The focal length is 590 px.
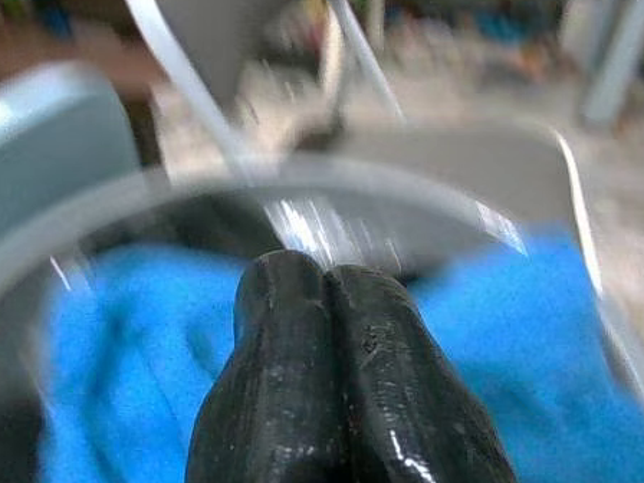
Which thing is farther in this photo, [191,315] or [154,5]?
[154,5]

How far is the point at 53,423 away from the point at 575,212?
64.0 cm

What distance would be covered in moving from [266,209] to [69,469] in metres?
0.240

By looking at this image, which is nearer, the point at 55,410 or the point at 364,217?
the point at 55,410

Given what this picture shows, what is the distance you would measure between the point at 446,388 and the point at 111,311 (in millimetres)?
209

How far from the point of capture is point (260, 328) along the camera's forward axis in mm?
71

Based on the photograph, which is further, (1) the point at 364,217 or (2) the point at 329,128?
(2) the point at 329,128

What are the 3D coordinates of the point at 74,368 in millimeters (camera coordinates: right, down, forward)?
(-100, 51, 225)

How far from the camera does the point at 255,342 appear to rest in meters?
0.069

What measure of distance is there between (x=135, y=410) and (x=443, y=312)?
12.4cm

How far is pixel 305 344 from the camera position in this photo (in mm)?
68

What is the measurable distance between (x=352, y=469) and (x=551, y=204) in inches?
27.92

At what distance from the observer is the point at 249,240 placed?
0.302 meters

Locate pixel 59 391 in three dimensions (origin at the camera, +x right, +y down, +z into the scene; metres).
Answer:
(-0.103, 0.059, 0.218)

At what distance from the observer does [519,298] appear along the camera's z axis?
9.41 inches

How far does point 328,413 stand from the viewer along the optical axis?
0.061 m

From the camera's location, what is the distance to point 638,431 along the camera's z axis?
0.694 ft

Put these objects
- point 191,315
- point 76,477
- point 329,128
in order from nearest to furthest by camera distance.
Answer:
1. point 76,477
2. point 191,315
3. point 329,128

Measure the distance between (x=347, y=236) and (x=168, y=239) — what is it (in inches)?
5.19

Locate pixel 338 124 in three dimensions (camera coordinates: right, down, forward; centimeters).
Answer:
(2.4, -18.1, 89.7)

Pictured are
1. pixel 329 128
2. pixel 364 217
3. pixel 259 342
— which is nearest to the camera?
pixel 259 342

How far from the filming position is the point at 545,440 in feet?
0.672

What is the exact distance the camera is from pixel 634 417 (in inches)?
8.57
